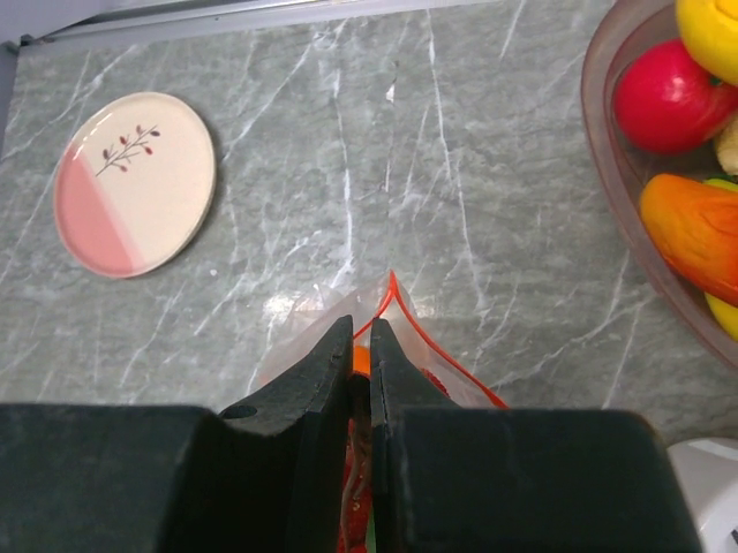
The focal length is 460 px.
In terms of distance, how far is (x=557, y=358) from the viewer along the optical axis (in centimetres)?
37.7

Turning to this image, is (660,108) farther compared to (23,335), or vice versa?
(23,335)

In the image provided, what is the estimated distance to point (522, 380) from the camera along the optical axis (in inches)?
15.03

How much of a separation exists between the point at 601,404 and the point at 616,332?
60 mm

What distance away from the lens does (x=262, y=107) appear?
0.481 meters

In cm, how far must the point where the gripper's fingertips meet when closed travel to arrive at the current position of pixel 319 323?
28.9

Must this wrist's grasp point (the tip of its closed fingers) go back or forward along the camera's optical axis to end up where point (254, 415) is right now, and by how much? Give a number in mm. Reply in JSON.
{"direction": "back", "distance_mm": 75}

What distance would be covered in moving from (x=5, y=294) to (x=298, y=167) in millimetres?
393

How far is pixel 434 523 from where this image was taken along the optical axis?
2.9 cm

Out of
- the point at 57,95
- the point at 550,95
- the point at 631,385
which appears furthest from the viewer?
the point at 57,95

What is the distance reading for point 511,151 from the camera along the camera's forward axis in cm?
41.0

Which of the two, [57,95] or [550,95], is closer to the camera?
[550,95]

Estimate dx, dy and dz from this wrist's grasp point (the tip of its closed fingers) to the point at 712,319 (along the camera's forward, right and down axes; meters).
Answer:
(0.126, 0.211, 0.010)

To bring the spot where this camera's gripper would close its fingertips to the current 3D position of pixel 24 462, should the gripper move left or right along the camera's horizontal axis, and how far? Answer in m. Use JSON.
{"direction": "left", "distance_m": 0.019}

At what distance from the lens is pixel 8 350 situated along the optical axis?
0.520 meters

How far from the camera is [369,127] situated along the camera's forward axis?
44.8 centimetres

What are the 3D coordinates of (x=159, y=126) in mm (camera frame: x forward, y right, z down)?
(500, -243, -165)

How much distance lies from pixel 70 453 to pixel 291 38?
0.529 m

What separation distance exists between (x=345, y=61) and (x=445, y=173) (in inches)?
6.43

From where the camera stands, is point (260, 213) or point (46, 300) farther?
point (46, 300)

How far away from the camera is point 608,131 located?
30.2 centimetres

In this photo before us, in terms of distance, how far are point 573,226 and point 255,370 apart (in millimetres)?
323

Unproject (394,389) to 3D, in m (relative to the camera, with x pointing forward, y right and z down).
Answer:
(0.088, 0.003, 0.022)

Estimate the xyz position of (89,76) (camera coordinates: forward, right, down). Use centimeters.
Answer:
(54.8, -35.3, -24.2)

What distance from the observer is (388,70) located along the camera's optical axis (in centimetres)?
45.1

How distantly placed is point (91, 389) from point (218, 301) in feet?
0.583

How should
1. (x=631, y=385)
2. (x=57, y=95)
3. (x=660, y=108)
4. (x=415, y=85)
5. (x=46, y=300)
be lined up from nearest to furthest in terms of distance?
(x=660, y=108), (x=631, y=385), (x=415, y=85), (x=46, y=300), (x=57, y=95)
